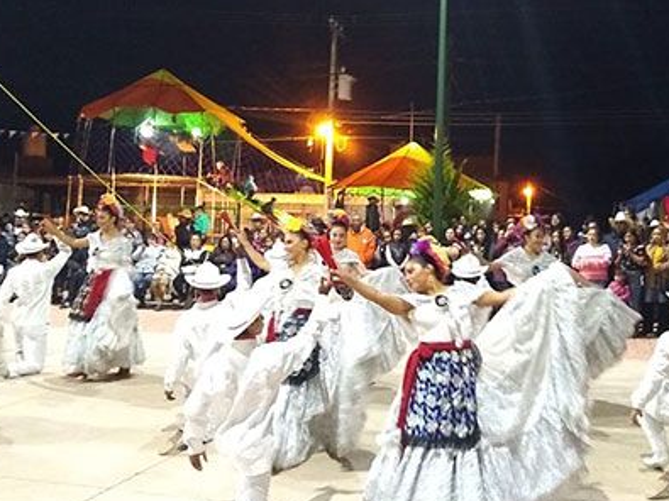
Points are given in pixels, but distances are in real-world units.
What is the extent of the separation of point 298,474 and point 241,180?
1972 centimetres

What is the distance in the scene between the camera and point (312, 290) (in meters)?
6.92

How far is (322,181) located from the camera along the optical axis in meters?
28.5

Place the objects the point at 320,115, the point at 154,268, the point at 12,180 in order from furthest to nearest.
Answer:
the point at 12,180
the point at 320,115
the point at 154,268

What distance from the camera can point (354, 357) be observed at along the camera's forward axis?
7.23m

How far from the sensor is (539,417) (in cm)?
563

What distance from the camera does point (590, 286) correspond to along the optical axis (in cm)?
751

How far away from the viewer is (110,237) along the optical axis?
10.2 m

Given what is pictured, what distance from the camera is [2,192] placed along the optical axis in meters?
39.9

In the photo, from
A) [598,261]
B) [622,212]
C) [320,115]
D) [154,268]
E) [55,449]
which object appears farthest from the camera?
[320,115]

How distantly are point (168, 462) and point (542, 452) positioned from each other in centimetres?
272

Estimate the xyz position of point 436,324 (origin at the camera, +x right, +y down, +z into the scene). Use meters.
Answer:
(0.57, 0.41, 5.30)

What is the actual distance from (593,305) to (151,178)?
17523 mm

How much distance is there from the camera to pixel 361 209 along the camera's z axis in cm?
3123

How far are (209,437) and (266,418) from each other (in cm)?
83

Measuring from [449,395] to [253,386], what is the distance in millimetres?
1082

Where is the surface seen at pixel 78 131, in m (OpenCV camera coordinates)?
(-6.86, -3.21, 25.27)

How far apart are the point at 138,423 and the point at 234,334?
312cm

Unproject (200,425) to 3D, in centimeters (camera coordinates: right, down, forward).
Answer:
(-73, 96, 520)

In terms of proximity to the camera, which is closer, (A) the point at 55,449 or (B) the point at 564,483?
(B) the point at 564,483

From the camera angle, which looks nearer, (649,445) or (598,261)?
(649,445)

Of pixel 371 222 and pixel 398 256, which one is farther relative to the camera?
pixel 371 222

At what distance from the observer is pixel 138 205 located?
2451 cm
